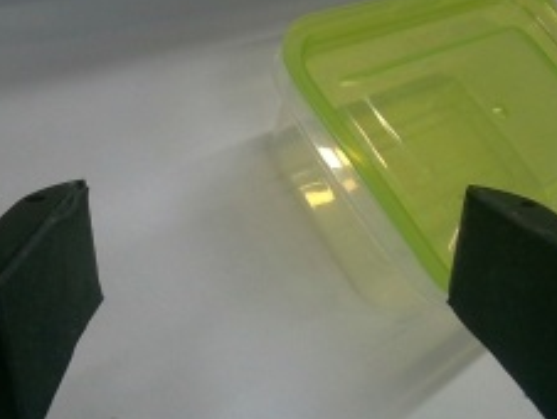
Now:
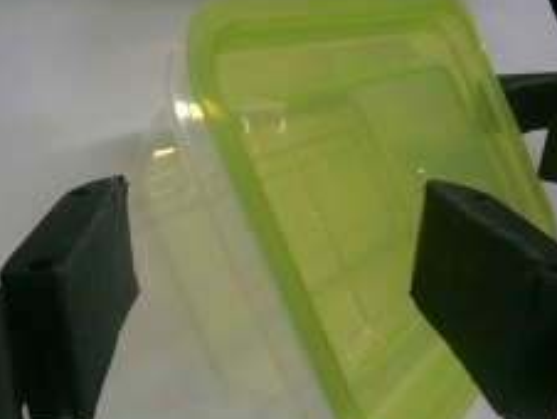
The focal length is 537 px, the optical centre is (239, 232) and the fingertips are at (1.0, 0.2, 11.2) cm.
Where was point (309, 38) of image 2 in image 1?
[381, 34]
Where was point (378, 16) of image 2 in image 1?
[440, 2]
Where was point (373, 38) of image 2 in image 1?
[442, 21]
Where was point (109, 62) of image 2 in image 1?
[241, 90]
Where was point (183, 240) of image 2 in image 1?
[317, 198]
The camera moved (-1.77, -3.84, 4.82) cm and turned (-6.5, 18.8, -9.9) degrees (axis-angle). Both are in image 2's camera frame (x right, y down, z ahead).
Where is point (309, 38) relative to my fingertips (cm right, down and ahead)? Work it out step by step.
In image 1: (381, 34)
Lens distortion: small
With the camera's turn undone = (381, 34) rotated by (6.5, -18.8, 9.9) degrees = (242, -16)
Disparity in x = 242 - 309 = -67 px
Pixels from centre = 242 - 239 = 3 px
Depth = (focal length * move right - pixels from centre * move ahead) / disparity = (537 * (-1.77) - 3 * 4.82) / (-67) = (-950.49 - 14.46) / (-67) = -964.95 / (-67) = 14.4 cm
Right of the camera = (x - centre x) * depth / focal length = (309 - 239) * 14.4 / 537 = 1.9 cm
Down from the camera = (y - centre y) * depth / focal length = (38 - 232) * 14.4 / 537 = -5.2 cm
Offset = (right, down, depth) - fingertips = (1.9, -5.2, 14.4) - (1.0, 0.2, 11.2) = (0.9, -5.4, 3.2) cm
Between the fingers? no
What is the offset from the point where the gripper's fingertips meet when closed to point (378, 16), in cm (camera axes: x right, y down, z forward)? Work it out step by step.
In image 1: (440, 2)
Lens distortion: small
With the camera's turn undone = (440, 2) rotated by (6.5, -18.8, 9.9) degrees = (301, -30)
Disparity in x = 301 - 378 = -77 px
Pixels from centre = 301 - 239 = 62 px
Depth = (focal length * move right - pixels from centre * move ahead) / disparity = (537 * (-1.77) - 62 * 4.82) / (-77) = (-950.49 - 298.84) / (-77) = -1249.33 / (-77) = 16.2 cm
Right of the camera = (x - centre x) * depth / focal length = (378 - 239) * 16.2 / 537 = 4.2 cm
Down from the camera = (y - centre y) * depth / focal length = (16 - 232) * 16.2 / 537 = -6.5 cm
Offset = (right, down, depth) - fingertips = (4.2, -6.5, 16.2) - (1.0, 0.2, 11.2) = (3.2, -6.7, 5.0) cm
Between the fingers? no
